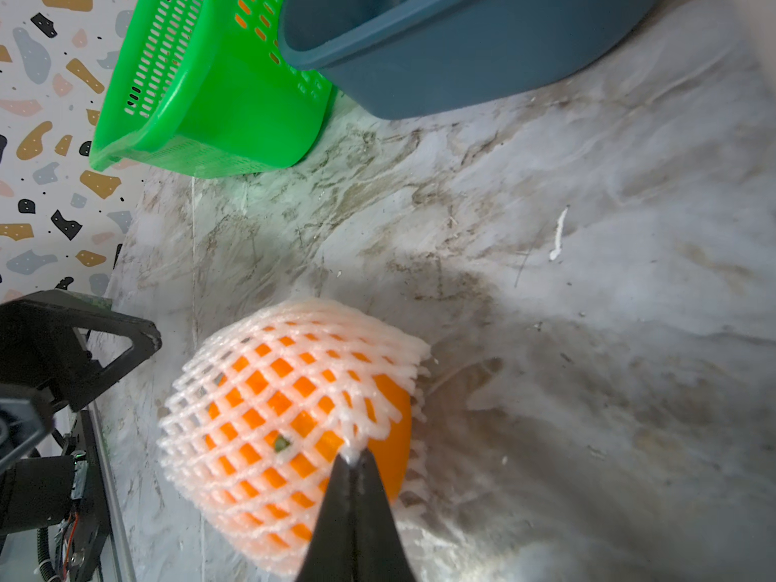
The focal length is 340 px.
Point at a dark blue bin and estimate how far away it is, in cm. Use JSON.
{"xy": [420, 47], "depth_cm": 12.8}
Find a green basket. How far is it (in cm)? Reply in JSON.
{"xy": [208, 108], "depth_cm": 18.1}
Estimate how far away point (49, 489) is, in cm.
34.7
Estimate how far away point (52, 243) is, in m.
0.559
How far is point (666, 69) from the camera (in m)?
0.114
